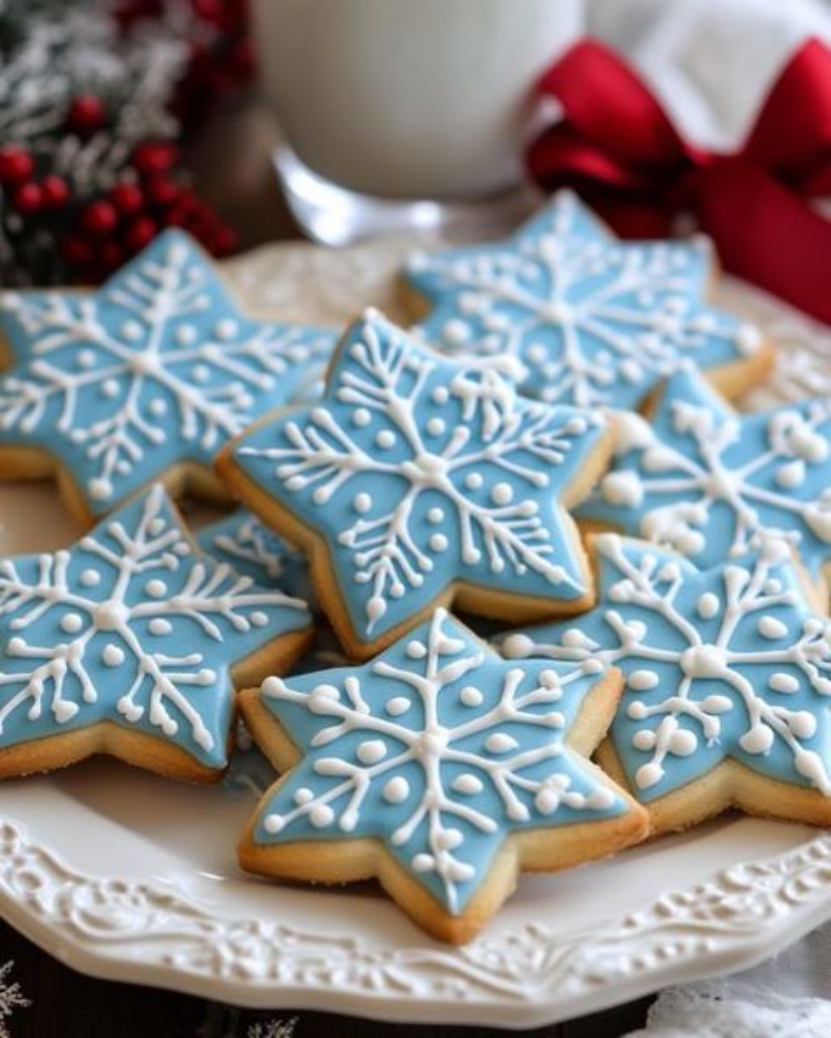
Of the snowflake cookie at (x=437, y=774) and the berry cluster at (x=141, y=214), the lower depth value goes to the snowflake cookie.
The camera depth at the point at (x=223, y=141) is 772 mm.
From the lens, the point at (x=260, y=358) is about 612 mm away.
In camera coordinates, the point at (x=39, y=181) has a depth of 669 mm.
